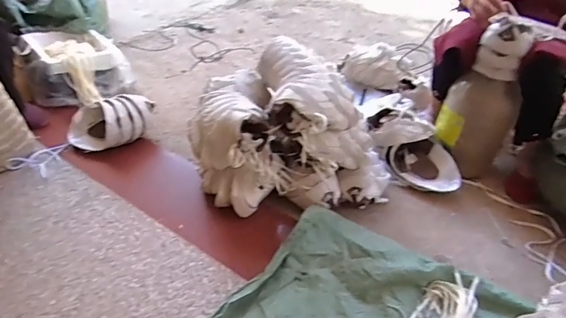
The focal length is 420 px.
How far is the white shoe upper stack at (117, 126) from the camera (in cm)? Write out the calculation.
Edge pixels: (67, 132), (153, 110)
Actual size: about 28.1 cm
Apparent size = sqrt((153 - 67)^2 + (132 - 110)^2) = 89 px
Depth = focal length * actual size / apparent size = 420 * 28.1 / 89 = 132.6 cm
